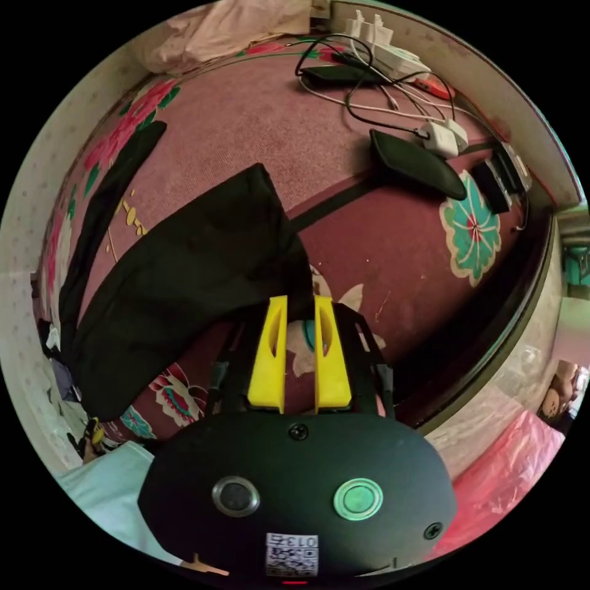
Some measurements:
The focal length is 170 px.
Question: How far into the scene is the spot at 245,171, counting from the camera? [m] Number only.
Answer: 0.211

Question: How far into the scene is the spot at 336,240, counting from the camera? [m] Number only.
Answer: 0.222

Question: How far into the scene is the spot at 238,151, counting from the camera? [m] Number only.
Answer: 0.213

Question: How far into the scene is the spot at 416,314, counting from the camera? [m] Number only.
Answer: 0.229

Question: How far into the scene is the spot at 407,220, counting from the camera? [m] Number only.
Answer: 0.210

Question: How far into the scene is the spot at 339,152, counting from the camera? [m] Number only.
Answer: 0.202

Question: Depth estimate for the spot at 429,174, please. [m] Number only.
Answer: 0.163

